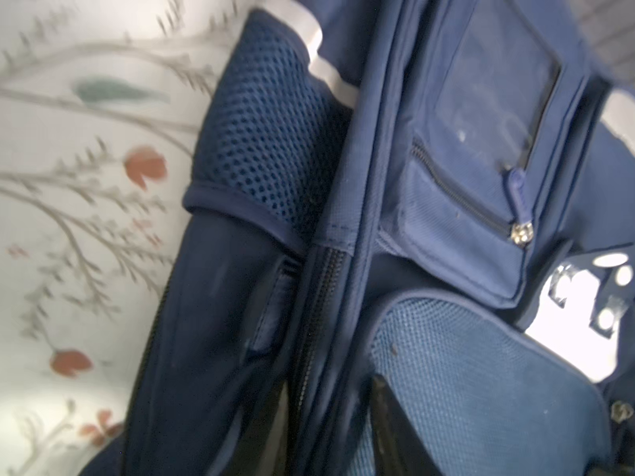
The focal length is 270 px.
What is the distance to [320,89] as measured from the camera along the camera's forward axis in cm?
11.6

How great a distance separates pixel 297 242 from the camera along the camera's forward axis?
112 mm

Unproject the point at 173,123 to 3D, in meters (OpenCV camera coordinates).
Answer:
(-0.063, -0.047, 0.119)

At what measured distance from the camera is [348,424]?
0.088 metres

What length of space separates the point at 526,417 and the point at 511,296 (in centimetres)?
6.2

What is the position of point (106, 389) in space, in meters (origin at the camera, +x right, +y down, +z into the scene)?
(-0.081, 0.055, 0.106)

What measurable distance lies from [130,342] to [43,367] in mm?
26

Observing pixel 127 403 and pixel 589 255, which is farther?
pixel 589 255

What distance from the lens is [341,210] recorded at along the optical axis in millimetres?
101

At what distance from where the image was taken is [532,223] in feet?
0.508

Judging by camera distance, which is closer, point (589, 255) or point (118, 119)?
point (118, 119)

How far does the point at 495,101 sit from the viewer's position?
145mm

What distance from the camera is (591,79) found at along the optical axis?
18.0cm

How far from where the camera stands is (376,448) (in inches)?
3.10

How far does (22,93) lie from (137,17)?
0.051m

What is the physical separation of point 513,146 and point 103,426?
0.766 ft

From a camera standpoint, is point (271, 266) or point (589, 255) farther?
point (589, 255)
